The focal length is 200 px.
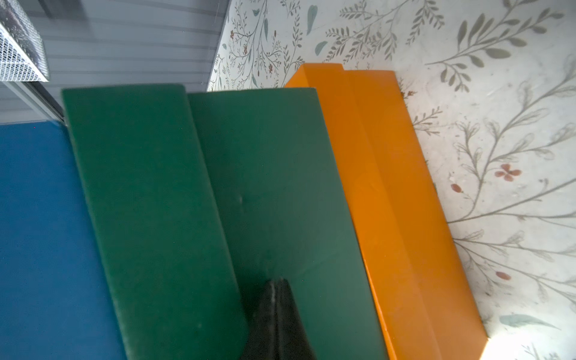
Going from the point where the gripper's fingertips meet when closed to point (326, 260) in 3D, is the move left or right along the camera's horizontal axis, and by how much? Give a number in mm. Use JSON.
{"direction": "right", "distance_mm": 26}

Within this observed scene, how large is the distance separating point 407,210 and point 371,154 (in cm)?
5.5

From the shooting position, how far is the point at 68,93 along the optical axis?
0.223ft

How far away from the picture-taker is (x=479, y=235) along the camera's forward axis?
0.559ft

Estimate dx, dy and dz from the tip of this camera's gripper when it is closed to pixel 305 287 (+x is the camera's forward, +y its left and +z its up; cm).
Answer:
(1.0, -1.3, -0.3)

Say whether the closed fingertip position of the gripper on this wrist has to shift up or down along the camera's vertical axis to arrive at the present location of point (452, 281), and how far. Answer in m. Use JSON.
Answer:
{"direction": "down", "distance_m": 0.033}

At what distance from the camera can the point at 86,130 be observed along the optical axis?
0.069 m

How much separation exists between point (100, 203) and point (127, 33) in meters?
0.603

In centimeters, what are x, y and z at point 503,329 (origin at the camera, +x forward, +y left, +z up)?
(17.0, -18.9, -12.0)

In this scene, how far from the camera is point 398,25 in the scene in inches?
7.34

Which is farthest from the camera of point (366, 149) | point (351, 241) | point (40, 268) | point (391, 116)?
point (391, 116)

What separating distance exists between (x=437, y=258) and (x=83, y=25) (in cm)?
71.0

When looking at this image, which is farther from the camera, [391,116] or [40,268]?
[391,116]

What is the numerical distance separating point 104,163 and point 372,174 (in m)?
0.149

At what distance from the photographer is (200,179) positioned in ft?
0.277

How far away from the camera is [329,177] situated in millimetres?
124

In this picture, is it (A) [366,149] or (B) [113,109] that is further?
(A) [366,149]

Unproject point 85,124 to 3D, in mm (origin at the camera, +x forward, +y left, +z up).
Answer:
(69, 66, 16)

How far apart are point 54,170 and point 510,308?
0.297 metres

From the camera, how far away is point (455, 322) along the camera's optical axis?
0.162 metres

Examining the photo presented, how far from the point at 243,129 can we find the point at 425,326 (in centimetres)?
17.5

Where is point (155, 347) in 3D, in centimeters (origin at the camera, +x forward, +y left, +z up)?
(7.1, 4.3, -5.6)

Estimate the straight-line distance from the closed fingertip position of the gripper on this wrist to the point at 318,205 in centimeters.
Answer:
4.7

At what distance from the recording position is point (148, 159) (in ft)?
0.251

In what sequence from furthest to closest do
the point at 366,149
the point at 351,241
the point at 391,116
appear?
the point at 391,116
the point at 366,149
the point at 351,241

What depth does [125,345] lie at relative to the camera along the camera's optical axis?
0.223 feet

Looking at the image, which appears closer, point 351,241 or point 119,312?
point 119,312
